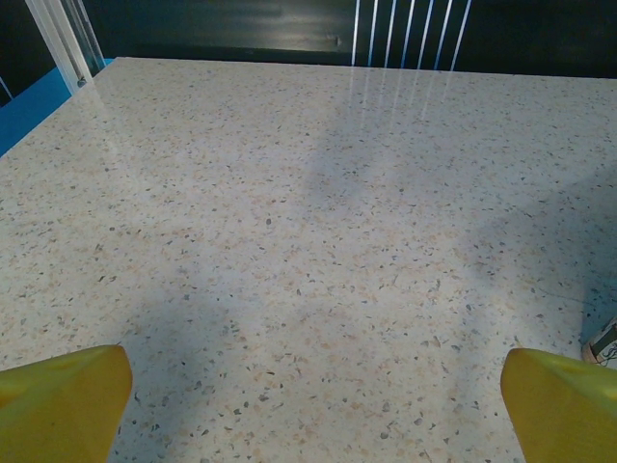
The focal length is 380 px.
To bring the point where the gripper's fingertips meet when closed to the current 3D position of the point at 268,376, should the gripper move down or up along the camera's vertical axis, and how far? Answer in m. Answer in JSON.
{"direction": "down", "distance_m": 0.033}

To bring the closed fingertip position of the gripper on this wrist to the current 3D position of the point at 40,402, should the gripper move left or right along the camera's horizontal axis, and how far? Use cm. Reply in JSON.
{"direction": "left", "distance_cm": 4.9}

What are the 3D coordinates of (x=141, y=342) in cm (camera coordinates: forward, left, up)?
(18.4, 8.3, -5.5)

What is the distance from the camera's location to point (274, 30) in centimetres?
41.6

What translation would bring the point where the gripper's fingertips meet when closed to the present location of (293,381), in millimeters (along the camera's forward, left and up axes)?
(77, 8, -34)

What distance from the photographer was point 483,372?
0.173 metres

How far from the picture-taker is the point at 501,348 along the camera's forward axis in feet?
0.594

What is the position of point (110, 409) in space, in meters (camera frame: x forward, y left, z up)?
(0.087, 0.046, -0.042)

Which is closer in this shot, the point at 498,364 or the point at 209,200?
the point at 498,364

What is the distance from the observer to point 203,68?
410 millimetres

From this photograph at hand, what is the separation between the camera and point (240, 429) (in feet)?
0.513

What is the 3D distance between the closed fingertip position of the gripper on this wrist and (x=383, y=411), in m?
0.087

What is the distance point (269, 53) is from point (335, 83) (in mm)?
105

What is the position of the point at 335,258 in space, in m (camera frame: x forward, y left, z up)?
(0.221, -0.016, -0.016)

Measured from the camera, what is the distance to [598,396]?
66 mm

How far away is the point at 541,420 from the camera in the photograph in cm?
7.8

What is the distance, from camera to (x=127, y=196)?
262 mm

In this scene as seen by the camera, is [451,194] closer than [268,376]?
No

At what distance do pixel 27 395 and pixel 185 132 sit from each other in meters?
0.281

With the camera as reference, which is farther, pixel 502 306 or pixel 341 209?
pixel 341 209

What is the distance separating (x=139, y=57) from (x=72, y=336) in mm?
388

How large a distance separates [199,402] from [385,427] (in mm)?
81

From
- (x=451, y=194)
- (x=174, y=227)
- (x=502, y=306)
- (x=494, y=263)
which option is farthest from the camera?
(x=451, y=194)

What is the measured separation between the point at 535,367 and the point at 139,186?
0.262 metres

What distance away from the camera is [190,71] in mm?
404

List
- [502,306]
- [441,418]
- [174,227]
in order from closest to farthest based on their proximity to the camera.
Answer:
1. [441,418]
2. [502,306]
3. [174,227]
